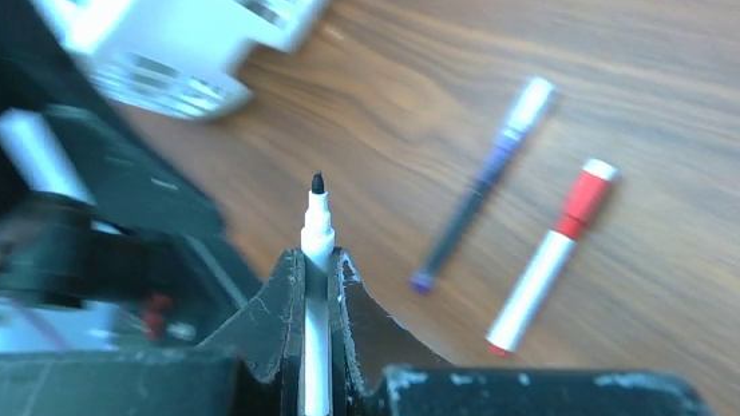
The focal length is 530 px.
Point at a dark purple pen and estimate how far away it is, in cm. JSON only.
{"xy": [535, 96], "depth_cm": 29.4}
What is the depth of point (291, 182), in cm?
42.0
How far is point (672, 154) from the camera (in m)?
0.249
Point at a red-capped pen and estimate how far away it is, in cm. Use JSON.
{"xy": [589, 190], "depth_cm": 25.8}
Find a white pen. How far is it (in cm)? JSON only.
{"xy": [319, 234], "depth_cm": 13.9}
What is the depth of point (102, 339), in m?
0.540
